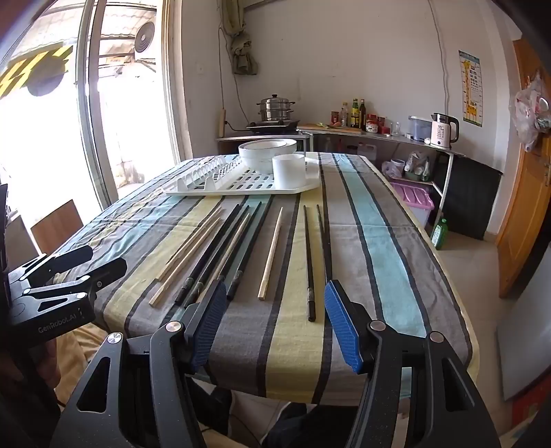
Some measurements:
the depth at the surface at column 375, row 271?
22.3 cm

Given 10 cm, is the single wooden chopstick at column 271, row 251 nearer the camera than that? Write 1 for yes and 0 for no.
0

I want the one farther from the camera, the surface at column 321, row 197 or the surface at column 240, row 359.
the surface at column 321, row 197

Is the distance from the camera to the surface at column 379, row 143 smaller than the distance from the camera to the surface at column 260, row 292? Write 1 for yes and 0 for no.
0

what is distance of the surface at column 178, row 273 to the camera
23.7 cm

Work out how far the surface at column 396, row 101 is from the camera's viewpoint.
122.5 cm

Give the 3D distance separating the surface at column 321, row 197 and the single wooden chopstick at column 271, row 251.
18.5 cm

